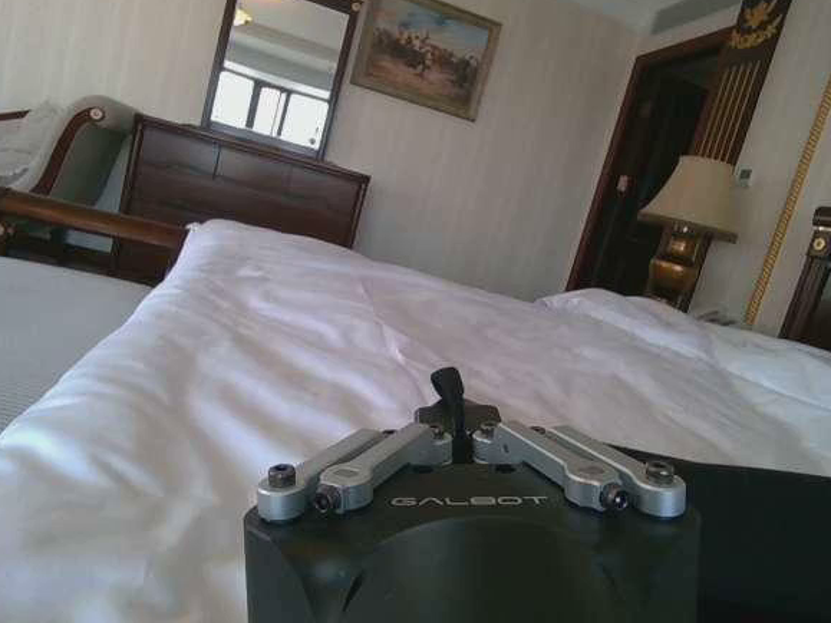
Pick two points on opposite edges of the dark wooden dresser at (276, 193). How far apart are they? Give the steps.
Real size ≈ 112.3 cm
Opposite edges: (129, 163), (358, 211)
Size in pixels = √((358 - 129)² + (211 - 163)²) = 234 px
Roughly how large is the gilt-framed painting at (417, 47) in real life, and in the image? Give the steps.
Real size ≈ 79.3 cm
Opposite edges: (362, 30), (488, 69)
Size in pixels = √((488 - 362)² + (69 - 30)²) = 132 px
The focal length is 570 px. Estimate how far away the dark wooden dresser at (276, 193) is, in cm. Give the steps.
Depth = focal length · real size / size in pixels = 570 · 112.3 / 234 = 273.6 cm
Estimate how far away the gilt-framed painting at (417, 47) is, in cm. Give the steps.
Depth = focal length · real size / size in pixels = 570 · 79.3 / 132 = 342.4 cm
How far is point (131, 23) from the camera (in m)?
3.00
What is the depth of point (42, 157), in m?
2.38
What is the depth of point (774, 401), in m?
0.97
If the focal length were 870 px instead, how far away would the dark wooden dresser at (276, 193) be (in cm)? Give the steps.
Depth = focal length · real size / size in pixels = 870 · 112.3 / 234 = 417.5 cm
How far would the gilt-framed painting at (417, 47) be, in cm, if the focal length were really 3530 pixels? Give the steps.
Depth = focal length · real size / size in pixels = 3530 · 79.3 / 132 = 2120.7 cm
